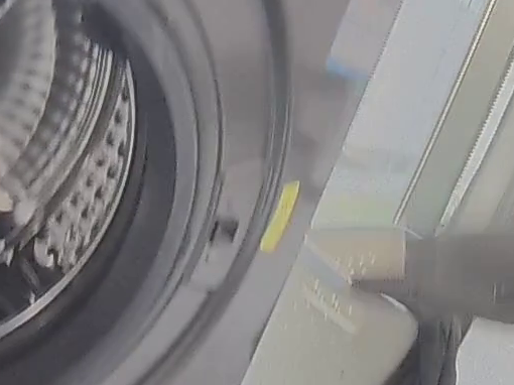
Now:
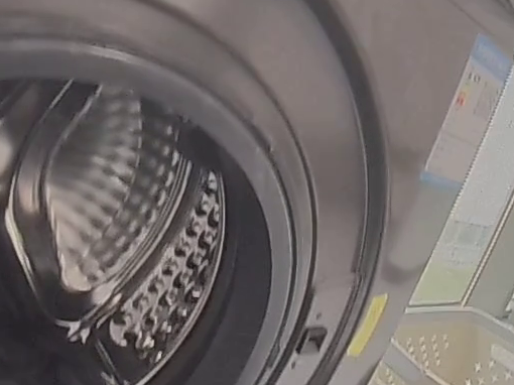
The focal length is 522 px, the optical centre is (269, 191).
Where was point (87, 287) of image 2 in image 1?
[8, 207]
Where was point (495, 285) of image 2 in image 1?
[424, 208]
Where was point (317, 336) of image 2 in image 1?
[229, 227]
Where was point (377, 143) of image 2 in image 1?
[283, 25]
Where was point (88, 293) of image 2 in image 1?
[9, 213]
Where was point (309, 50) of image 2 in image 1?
out of view
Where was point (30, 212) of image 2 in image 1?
out of view
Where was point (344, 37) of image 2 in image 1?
out of view
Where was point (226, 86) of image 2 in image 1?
out of view
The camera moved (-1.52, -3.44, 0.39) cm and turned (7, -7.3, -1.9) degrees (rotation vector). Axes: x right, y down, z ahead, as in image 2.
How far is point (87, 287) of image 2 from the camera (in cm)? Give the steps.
In image 1: (8, 207)
Lens distortion: too large to triangulate
Estimated depth ≈ 59.8 cm
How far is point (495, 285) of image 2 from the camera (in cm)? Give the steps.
In image 1: (424, 208)
Lens distortion: too large to triangulate
Estimated depth ≈ 196.3 cm
